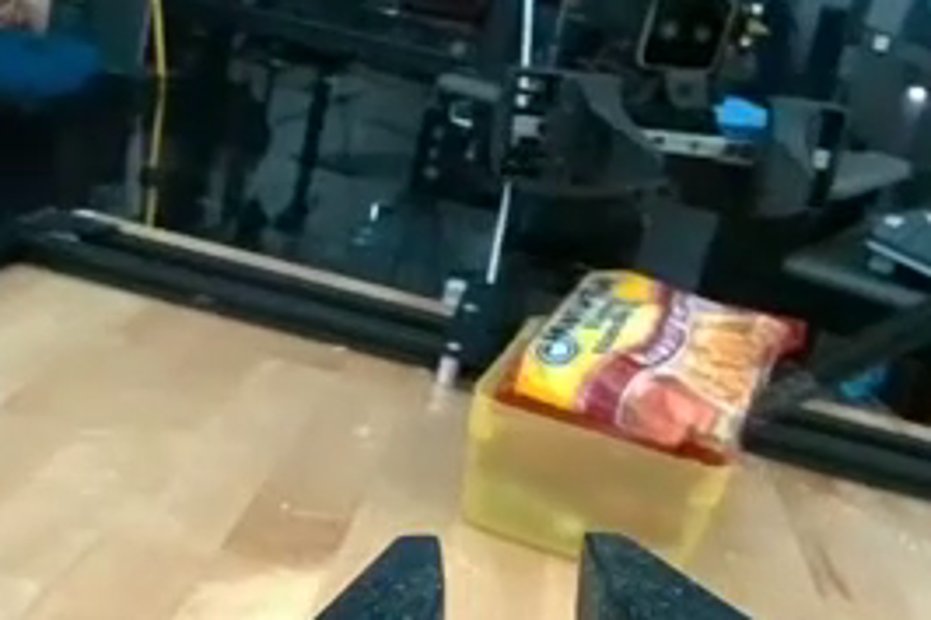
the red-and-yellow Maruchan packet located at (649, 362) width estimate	10cm
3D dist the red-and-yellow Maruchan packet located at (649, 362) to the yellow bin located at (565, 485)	7cm
